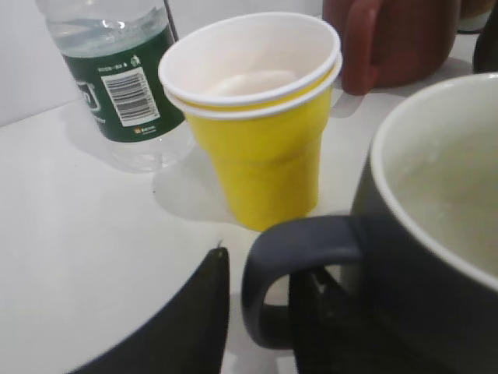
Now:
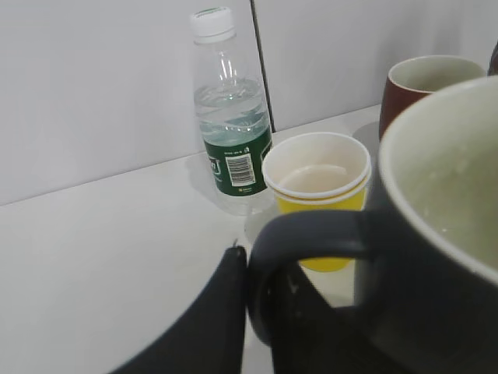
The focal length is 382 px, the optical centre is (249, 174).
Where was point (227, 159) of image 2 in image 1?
[105, 80]
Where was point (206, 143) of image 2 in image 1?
[67, 59]
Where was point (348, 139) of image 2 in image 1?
[297, 16]
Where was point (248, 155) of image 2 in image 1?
[139, 70]
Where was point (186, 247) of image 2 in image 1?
[62, 231]
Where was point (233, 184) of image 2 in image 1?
[124, 122]
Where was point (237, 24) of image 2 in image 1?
out of view
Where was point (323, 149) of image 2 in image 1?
[257, 45]
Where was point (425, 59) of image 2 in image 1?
out of view
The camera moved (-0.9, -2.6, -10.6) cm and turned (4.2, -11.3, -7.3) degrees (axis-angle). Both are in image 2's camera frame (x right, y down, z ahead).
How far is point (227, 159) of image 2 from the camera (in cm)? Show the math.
In image 1: (105, 80)
Lens distortion: small
Corrected for the turn = (105, 80) rotated by (-4.2, 11.3, 7.3) degrees = (198, 101)
Shift in y = 101 - 159 = -58 px
Pixels from centre = 101 - 174 = -73 px
Depth = (focal length * move down - pixels from centre * move ahead) / shift = (382 * (-2.6) - (-73) * (-10.6)) / (-58) = (-993.2 - 773.8) / (-58) = -1767 / (-58) = 30.5 cm
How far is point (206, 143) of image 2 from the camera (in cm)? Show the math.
In image 1: (67, 59)
Lens distortion: small
Corrected for the turn = (67, 59) rotated by (-4.2, 11.3, 7.3) degrees = (168, 80)
Shift in y = 80 - 143 = -63 px
Pixels from centre = 80 - 174 = -94 px
Depth = (focal length * move down - pixels from centre * move ahead) / shift = (382 * (-2.6) - (-94) * (-10.6)) / (-63) = (-993.2 - 996.4) / (-63) = -1989.6 / (-63) = 31.6 cm
